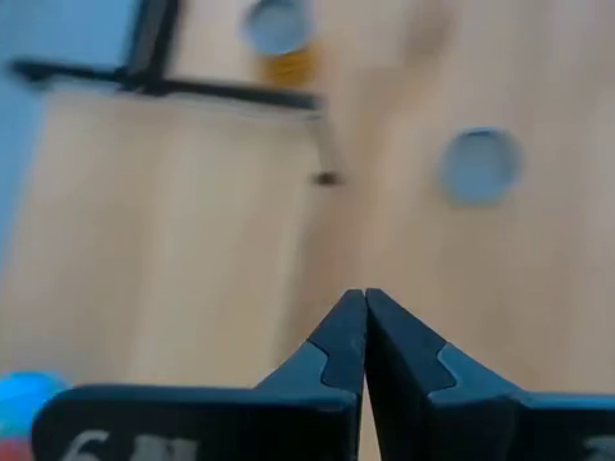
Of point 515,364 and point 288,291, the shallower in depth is point 288,291.
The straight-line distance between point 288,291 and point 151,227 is 0.099 meters.
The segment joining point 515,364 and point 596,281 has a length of 0.105 meters.
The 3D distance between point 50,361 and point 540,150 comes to 0.433 meters.
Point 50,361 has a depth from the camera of 0.268 meters.
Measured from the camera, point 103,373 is 0.261 meters away.
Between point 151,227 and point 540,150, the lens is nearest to point 151,227.
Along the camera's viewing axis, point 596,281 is 0.361 meters out.
